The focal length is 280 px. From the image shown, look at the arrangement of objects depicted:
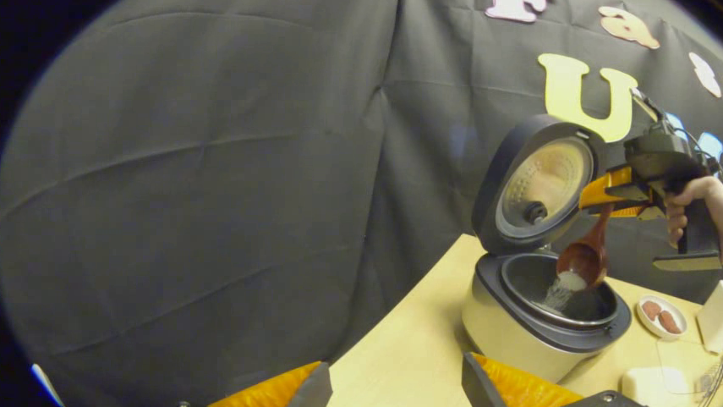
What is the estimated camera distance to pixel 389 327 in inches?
17.91

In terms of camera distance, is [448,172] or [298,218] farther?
[448,172]

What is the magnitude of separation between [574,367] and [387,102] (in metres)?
1.01

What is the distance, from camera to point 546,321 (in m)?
0.26

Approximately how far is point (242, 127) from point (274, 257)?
41.3 cm

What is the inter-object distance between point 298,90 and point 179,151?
1.200 feet

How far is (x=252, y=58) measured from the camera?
1.849 ft

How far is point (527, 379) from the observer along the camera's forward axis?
8.1cm

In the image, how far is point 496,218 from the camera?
377 mm

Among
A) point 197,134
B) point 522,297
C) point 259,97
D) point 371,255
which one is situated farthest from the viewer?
point 371,255

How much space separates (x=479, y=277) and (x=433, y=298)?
0.20 m

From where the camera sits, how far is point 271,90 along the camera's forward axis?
635 mm

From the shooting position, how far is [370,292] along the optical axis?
3.624 feet

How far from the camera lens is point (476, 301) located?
0.38 metres

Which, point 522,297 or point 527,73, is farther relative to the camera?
point 527,73

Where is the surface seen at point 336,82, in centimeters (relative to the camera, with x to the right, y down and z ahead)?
(-8.9, -43.0, 76.8)

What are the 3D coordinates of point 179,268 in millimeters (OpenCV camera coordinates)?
(-451, 157, 534)

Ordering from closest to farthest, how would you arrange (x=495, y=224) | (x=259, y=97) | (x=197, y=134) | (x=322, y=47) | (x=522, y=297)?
(x=522, y=297)
(x=495, y=224)
(x=197, y=134)
(x=259, y=97)
(x=322, y=47)

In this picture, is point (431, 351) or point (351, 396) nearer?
point (351, 396)

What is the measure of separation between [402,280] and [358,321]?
0.923 feet

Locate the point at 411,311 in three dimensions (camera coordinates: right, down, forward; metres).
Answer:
(0.098, 0.249, 0.502)

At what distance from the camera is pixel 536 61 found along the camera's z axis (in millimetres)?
667

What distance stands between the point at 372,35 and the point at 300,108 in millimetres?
449
